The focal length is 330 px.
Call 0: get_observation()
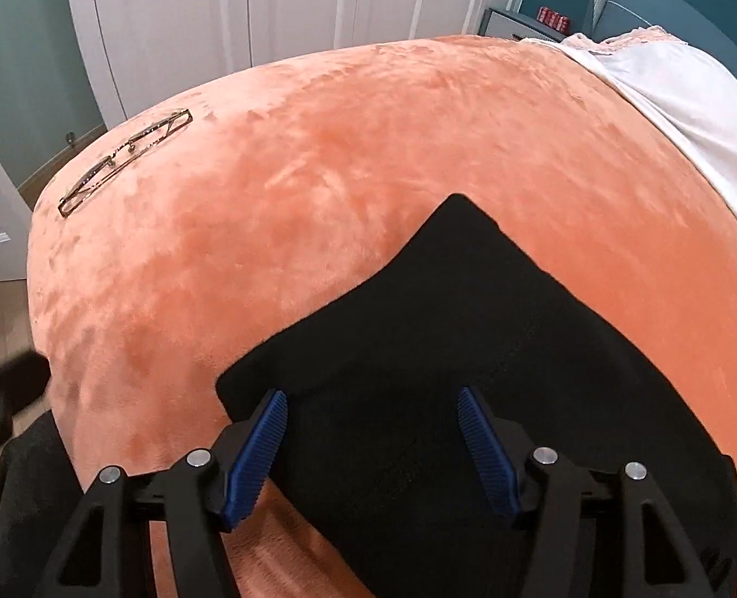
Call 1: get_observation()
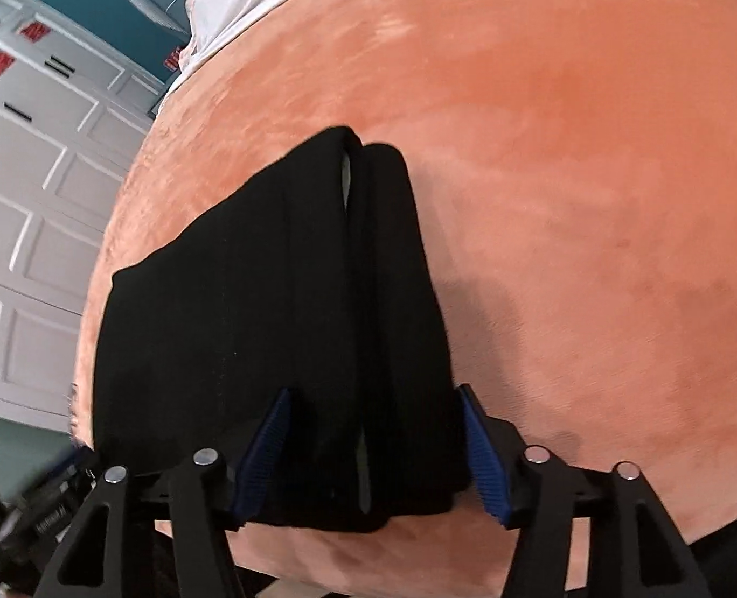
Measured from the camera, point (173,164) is 0.421 m away.
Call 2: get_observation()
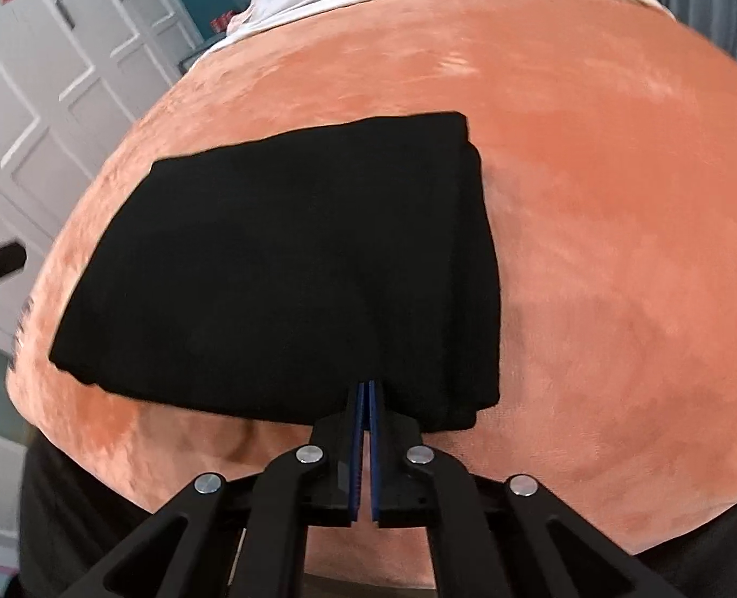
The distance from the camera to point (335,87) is 0.320 m.
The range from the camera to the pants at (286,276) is 0.145 m.
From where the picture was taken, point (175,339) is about 0.150 m away.
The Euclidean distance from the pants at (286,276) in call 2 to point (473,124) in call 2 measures 0.192 m.
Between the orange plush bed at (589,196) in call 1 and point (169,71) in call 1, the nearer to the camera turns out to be the orange plush bed at (589,196) in call 1.
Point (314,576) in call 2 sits 0.114 m from the camera.
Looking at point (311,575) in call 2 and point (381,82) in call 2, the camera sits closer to point (311,575) in call 2.
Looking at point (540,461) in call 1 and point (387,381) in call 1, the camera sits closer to point (540,461) in call 1.
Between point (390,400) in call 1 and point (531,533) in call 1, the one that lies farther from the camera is point (390,400) in call 1.
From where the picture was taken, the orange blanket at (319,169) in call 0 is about 0.193 m away.
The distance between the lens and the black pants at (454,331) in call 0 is 0.144 m.
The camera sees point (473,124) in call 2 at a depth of 0.226 m.
